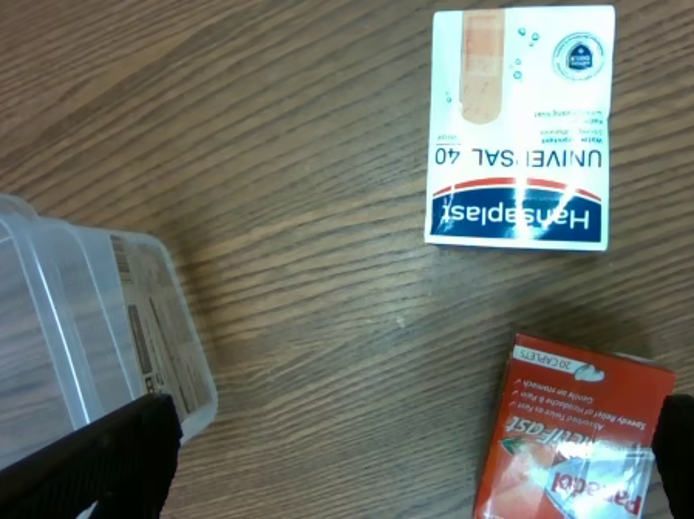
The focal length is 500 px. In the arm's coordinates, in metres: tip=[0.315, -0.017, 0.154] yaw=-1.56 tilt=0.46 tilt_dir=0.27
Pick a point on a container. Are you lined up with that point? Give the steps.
Container: pixel (59, 334)
Going straight down, the gripper lands at: (450, 312)
Offset right in the image ≈ -0.134 m
Offset up in the image ≈ 0.001 m
Image right, in the arm's axes = (cos(yaw), sin(yaw)) = (cos(-1.56), sin(-1.56)) = (0.011, -1.000)
Image up, in the arm's axes = (-sin(yaw), cos(yaw)) = (1.000, 0.011)
Move = offset right · image right + offset up · image up = -0.134 · (0.011, -1.000) + 0.001 · (1.000, 0.011) = (0.000, 0.134) m
Goal = tip + move = (0.315, -0.017) + (0.000, 0.134) = (0.315, 0.117) m
Distance to move = √(0.000² + 0.134²) = 0.134 m
Lined up (within 0.02 m)? 0.134 ≥ 0.02, so no
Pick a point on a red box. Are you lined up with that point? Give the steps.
Red box: pixel (571, 459)
Going straight down, the gripper lands at: (450, 312)
Offset right in the image ≈ 0.055 m
Offset up in the image ≈ -0.059 m
Image right, in the arm's axes = (cos(yaw), sin(yaw)) = (cos(-1.56), sin(-1.56)) = (0.011, -1.000)
Image up, in the arm's axes = (-sin(yaw), cos(yaw)) = (1.000, 0.011)
Move = offset right · image right + offset up · image up = 0.055 · (0.011, -1.000) + (-0.059) · (1.000, 0.011) = (-0.058, -0.056) m
Goal = tip + move = (0.315, -0.017) + (-0.058, -0.056) = (0.257, -0.073) m
Distance to move = √((-0.058)² + (-0.056)²) = 0.081 m
Lined up (within 0.02 m)? 0.081 ≥ 0.02, so no
